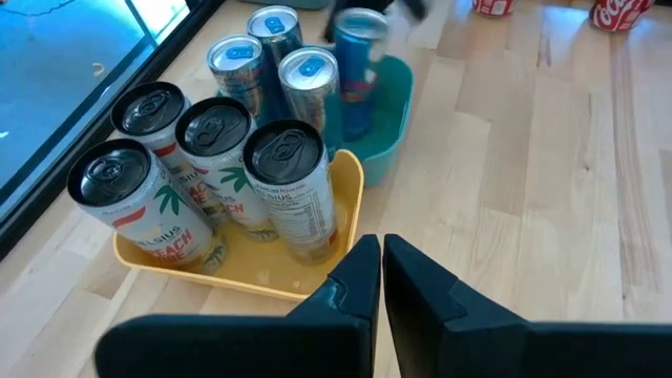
Input: The spot at pixel (641, 183) or the spot at pixel (89, 343): which one is farther away from the camera?
Output: spot at pixel (641, 183)
Input: what is distance of the spot at pixel (575, 165) to the camera
Answer in inches. Just the number.
Output: 15.5
Input: what is the distance from camera to the spot at pixel (311, 275) minus the distance to the spot at pixel (585, 356)
Answer in inches. Just the number.
Output: 12.2
Input: Looking at this photo, would you say the spot at pixel (567, 317) is nearer to the camera than the spot at pixel (392, 130)?
Output: Yes.
Input: Kindly provide the distance between the spot at pixel (567, 317) and the spot at pixel (575, 165). Answer in inches. Just the number.
Output: 7.1
